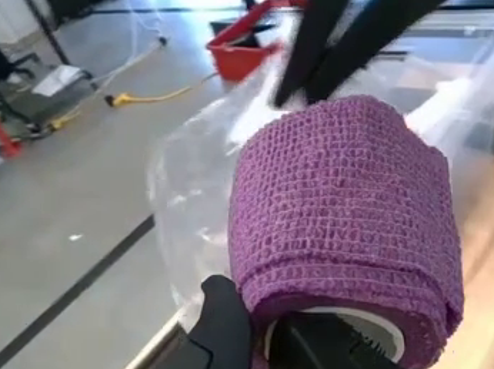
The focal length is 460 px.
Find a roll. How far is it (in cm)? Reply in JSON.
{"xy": [346, 247], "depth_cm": 9.2}
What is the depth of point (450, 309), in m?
0.10
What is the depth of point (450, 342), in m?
0.40
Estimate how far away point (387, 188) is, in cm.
10.0
